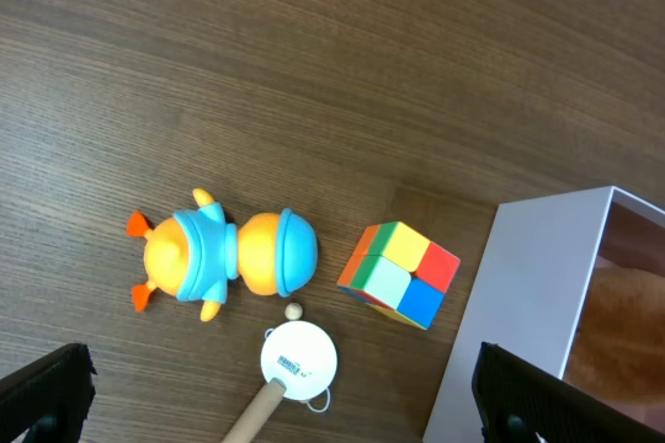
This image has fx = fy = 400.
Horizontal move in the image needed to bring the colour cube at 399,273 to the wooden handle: left.
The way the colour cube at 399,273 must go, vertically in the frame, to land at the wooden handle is down.
